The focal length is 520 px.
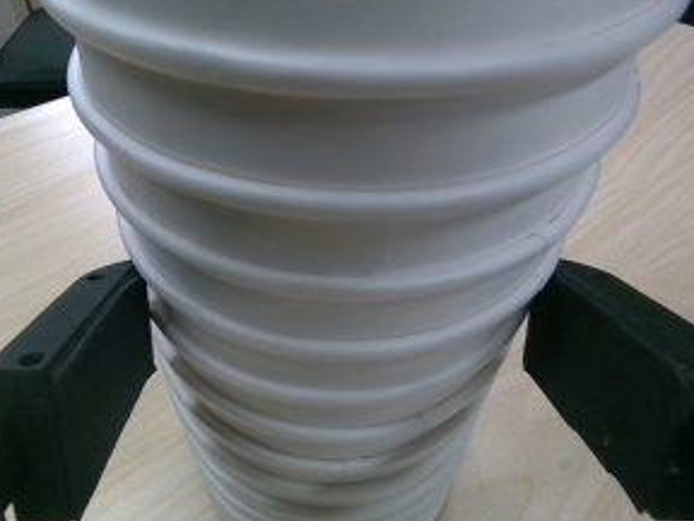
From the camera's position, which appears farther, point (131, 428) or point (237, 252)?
point (131, 428)

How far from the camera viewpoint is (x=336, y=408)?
8.2 cm

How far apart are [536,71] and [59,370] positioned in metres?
0.064

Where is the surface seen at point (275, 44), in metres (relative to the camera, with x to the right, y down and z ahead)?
(-0.006, -0.019, 0.046)

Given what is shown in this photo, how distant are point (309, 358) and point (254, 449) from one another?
0.106 ft

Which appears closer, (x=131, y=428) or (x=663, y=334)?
(x=663, y=334)

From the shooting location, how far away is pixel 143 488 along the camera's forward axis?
16.7 cm

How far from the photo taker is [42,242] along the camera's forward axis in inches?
9.71

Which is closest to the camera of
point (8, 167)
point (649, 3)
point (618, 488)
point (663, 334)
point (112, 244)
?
point (649, 3)

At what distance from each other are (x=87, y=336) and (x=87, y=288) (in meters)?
0.014

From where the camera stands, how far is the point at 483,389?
0.095m

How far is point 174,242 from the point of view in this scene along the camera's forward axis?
0.065m

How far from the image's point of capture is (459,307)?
0.073 metres

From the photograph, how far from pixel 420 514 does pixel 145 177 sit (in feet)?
0.375

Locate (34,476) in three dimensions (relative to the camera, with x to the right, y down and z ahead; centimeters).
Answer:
(-4.1, 2.8, 6.4)

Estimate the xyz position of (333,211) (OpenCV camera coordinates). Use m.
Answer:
(-0.002, -0.005, 0.055)

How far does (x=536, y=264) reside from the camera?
0.262 feet

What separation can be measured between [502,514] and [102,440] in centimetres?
14.0

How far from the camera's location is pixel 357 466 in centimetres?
9.4

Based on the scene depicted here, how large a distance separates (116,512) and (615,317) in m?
0.157

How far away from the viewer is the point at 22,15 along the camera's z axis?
1.111 meters

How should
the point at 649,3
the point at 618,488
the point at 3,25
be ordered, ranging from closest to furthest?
the point at 649,3, the point at 618,488, the point at 3,25

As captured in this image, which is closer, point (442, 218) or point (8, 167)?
point (442, 218)
